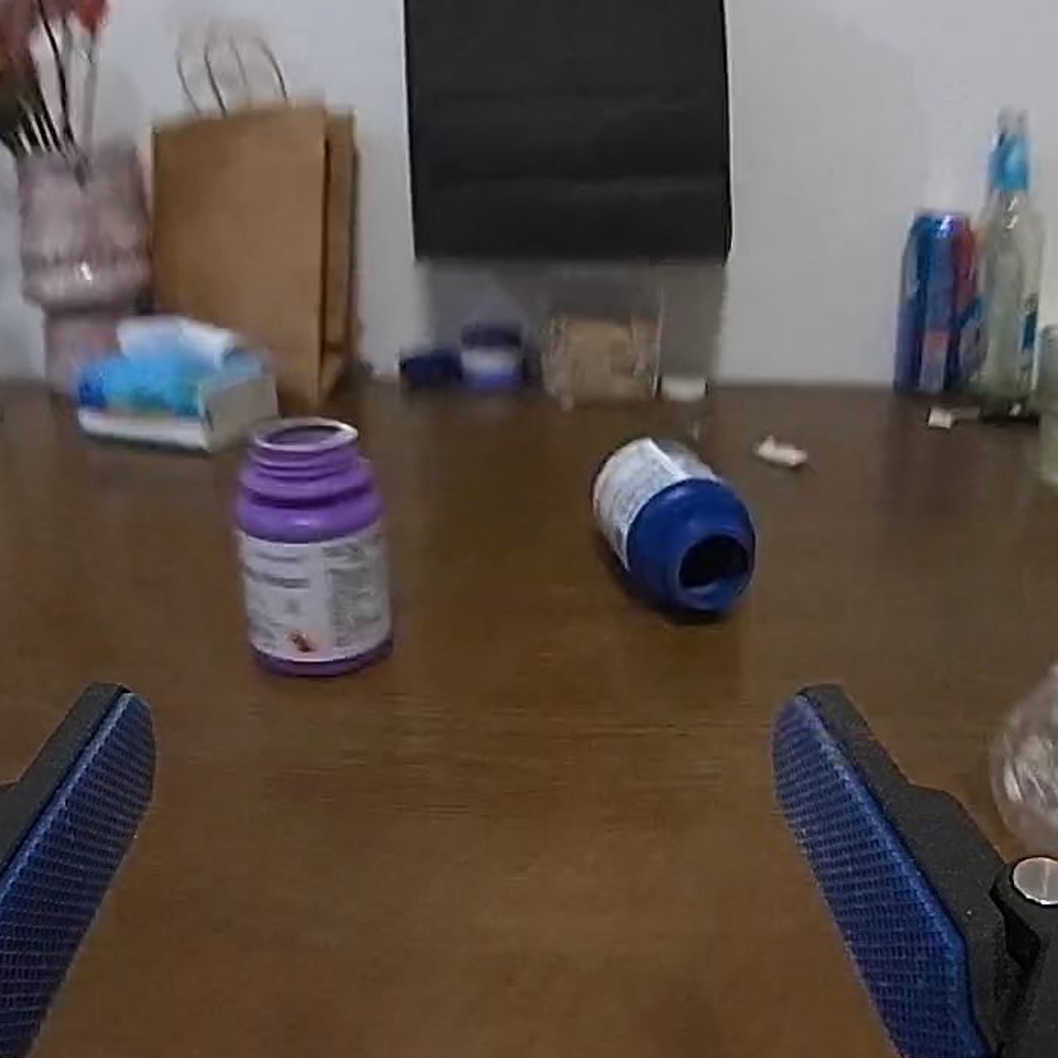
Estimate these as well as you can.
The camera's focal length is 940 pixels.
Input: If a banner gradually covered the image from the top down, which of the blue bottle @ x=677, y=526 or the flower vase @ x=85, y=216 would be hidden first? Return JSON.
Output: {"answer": "the flower vase"}
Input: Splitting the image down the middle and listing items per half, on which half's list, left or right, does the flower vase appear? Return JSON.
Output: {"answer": "left"}
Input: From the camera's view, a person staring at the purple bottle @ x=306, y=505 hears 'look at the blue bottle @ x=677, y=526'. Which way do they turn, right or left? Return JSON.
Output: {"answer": "right"}
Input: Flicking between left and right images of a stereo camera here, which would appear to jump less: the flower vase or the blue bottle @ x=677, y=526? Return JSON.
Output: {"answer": "the flower vase"}
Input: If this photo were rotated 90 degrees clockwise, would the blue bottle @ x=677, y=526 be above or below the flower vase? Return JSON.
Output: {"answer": "below"}
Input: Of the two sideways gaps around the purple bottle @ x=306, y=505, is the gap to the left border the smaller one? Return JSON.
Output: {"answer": "yes"}
